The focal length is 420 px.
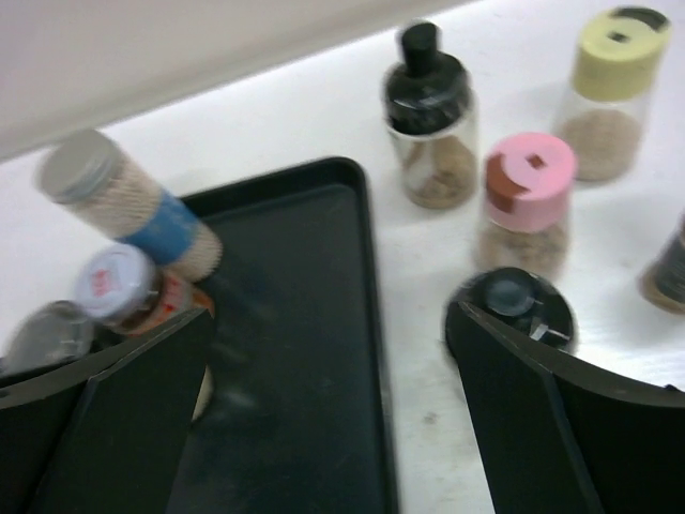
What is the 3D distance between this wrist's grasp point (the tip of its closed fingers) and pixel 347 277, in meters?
0.20

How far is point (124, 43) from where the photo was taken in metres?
0.51

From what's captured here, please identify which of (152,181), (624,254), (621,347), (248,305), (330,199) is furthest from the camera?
(330,199)

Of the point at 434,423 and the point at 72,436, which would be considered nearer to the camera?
the point at 72,436

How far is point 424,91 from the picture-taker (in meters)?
0.27

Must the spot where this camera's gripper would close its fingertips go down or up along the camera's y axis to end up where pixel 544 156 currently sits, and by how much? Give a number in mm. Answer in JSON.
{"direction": "up", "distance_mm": 75}

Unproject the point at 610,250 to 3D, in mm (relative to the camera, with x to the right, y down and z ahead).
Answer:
(189, -8, 297)

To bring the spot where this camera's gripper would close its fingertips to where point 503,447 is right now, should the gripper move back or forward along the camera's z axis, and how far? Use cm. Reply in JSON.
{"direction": "back", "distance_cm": 4.8}

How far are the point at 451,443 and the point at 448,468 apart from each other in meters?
0.01

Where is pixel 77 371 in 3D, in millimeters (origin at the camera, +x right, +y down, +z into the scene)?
(-57, 24, 89)

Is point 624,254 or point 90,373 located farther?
point 624,254

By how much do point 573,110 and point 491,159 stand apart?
100 mm

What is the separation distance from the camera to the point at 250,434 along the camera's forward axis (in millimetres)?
316

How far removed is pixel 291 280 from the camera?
36.9 centimetres

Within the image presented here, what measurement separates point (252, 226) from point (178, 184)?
0.13 meters

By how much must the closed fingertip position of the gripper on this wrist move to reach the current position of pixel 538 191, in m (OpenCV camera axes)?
(0.106, -0.055, 0.068)

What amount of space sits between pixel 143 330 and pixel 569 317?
282 mm

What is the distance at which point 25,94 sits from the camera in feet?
1.85

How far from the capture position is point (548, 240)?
0.828ft

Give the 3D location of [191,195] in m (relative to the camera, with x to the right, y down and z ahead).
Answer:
(-0.155, -0.066, 0.424)

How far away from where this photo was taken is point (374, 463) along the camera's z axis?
0.28 m

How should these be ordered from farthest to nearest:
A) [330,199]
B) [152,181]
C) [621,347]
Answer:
[330,199]
[152,181]
[621,347]

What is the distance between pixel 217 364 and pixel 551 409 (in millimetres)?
318

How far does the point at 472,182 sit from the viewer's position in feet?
1.12

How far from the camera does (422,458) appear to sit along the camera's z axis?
10.78 inches

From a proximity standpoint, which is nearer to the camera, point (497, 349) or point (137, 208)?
point (497, 349)

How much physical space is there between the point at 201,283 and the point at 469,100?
11.03 inches
